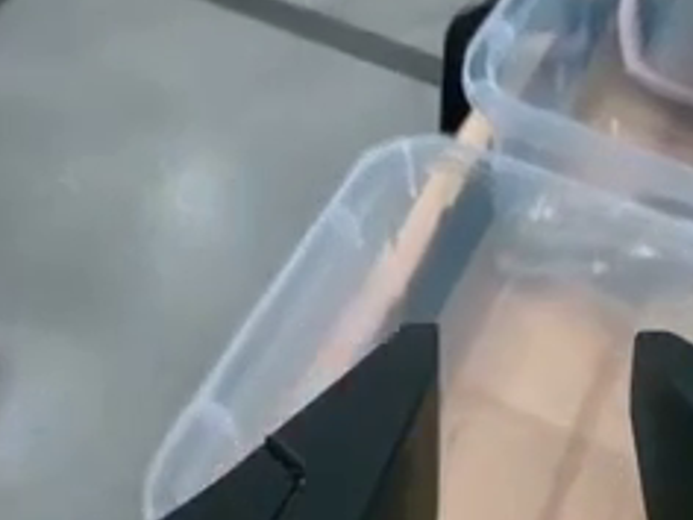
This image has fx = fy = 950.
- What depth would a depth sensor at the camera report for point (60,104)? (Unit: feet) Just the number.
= 6.0
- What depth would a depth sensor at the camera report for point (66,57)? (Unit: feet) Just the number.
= 6.2
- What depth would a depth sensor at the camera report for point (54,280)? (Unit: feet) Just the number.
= 5.2
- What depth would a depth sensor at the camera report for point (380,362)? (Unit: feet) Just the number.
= 0.3
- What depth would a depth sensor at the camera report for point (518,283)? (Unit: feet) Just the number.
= 1.7
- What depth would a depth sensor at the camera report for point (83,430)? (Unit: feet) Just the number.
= 4.7
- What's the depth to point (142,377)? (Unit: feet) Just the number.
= 4.9
